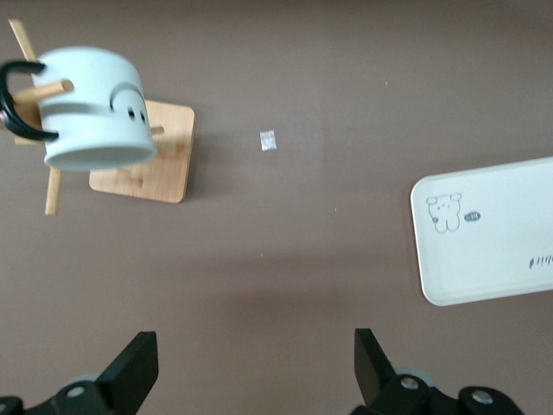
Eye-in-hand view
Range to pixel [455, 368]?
about 58.0 centimeters
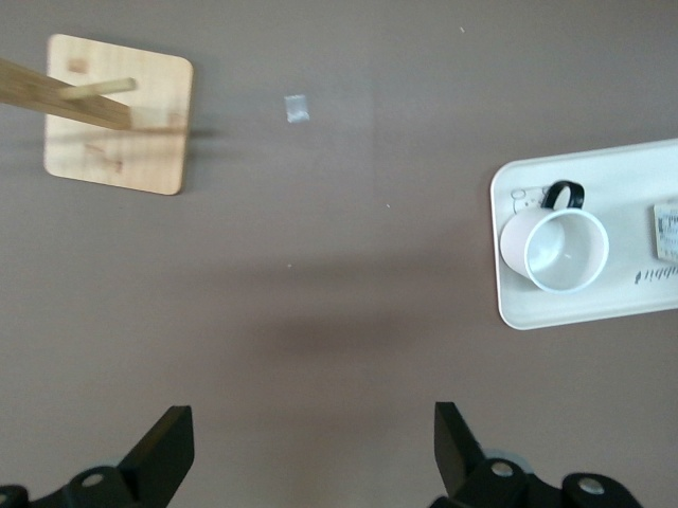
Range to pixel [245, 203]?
about 51.1 centimeters
